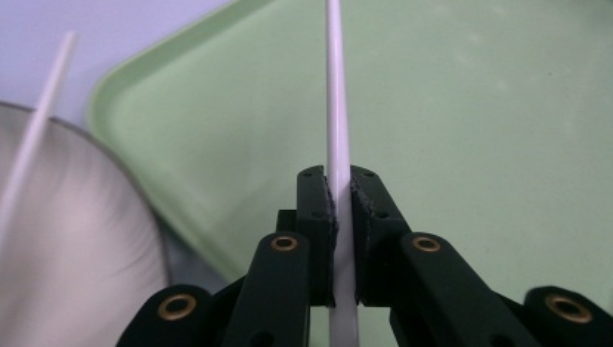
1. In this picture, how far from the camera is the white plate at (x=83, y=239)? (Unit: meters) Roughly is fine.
About 0.13 m.
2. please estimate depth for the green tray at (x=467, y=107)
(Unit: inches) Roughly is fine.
Looks like 8 in.
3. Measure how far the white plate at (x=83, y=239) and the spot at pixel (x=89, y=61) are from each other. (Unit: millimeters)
It comes to 109 mm.
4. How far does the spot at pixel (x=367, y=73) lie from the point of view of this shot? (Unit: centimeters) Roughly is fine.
That's 20 cm.
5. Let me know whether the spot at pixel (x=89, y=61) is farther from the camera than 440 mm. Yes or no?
No
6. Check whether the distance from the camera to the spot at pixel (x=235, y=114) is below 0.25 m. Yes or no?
Yes
